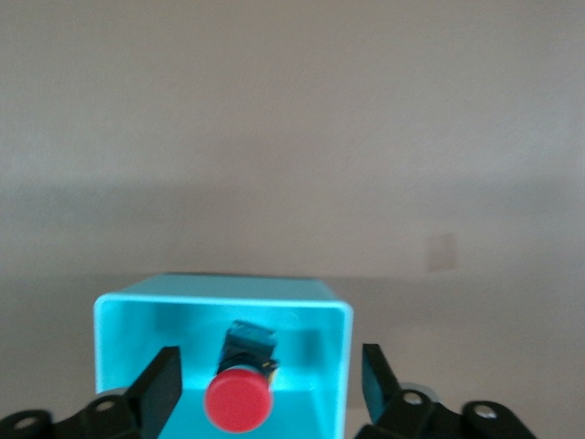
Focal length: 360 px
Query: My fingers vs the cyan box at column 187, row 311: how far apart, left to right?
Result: Should be 0.071 meters left.
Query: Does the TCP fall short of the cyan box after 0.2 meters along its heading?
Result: no
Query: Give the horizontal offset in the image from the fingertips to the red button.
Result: Maybe 0.021 meters left.
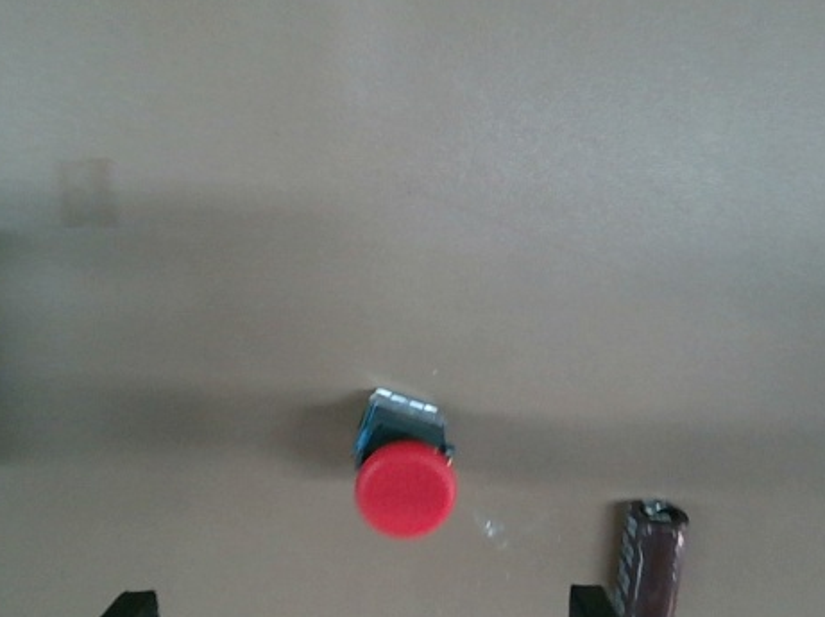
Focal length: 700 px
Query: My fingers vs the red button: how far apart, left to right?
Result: Should be 0.009 meters right.
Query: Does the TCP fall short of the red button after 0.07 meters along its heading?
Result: yes
